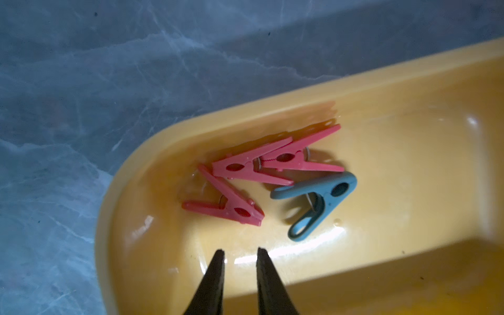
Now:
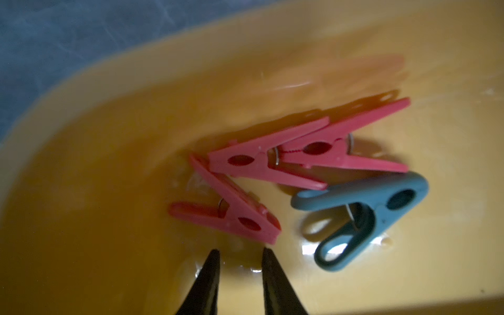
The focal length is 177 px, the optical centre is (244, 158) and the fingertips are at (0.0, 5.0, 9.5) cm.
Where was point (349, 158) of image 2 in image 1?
[306, 163]
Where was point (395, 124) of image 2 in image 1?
[335, 140]
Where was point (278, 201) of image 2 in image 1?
[261, 195]
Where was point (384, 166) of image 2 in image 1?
[328, 168]
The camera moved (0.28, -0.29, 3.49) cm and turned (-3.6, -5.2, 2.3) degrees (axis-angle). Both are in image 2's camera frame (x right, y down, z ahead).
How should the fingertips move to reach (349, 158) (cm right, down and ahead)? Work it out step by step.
Same point in image 1: (306, 163)
Lens distortion: small
Corrected for the turn = (306, 163) rotated by (3.6, 5.2, -2.3) degrees = (325, 149)
Parallax in x = 325 - 349 = -24 px
Pixels from centre = 325 - 244 = 81 px
Depth = (focal length · move right - pixels from centre · move ahead) / parallax = (177 · 0.28 - 81 · 3.49) / (-24) = (49.56 - 282.69) / (-24) = -233.13 / (-24) = 9.7 cm
Right of the camera = (x - centre x) · depth / focal length = (349 - 244) · 9.7 / 177 = 5.8 cm
Down from the camera = (y - centre y) · depth / focal length = (158 - 158) · 9.7 / 177 = 0.0 cm
Offset = (right, down, depth) - fingertips = (5.8, 0.0, 9.7) - (0.0, 5.0, 9.5) = (5.8, -5.0, 0.2) cm
Between the fingers? no
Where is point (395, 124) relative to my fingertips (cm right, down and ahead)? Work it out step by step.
Same point in image 1: (335, 140)
Lens distortion: small
Corrected for the turn = (335, 140) rotated by (3.6, 5.2, -2.3) degrees = (356, 123)
Parallax in x = 356 - 395 = -39 px
Pixels from centre = 356 - 244 = 112 px
Depth = (focal length · move right - pixels from centre · move ahead) / parallax = (177 · 0.28 - 112 · 3.49) / (-39) = (49.56 - 390.88) / (-39) = -341.32 / (-39) = 8.8 cm
Right of the camera = (x - centre x) · depth / focal length = (395 - 244) · 8.8 / 177 = 7.5 cm
Down from the camera = (y - centre y) · depth / focal length = (124 - 158) · 8.8 / 177 = -1.7 cm
Offset = (right, down, depth) - fingertips = (7.5, -1.7, 8.8) - (0.0, 5.0, 9.5) = (7.5, -6.7, -0.7) cm
Between the fingers? no
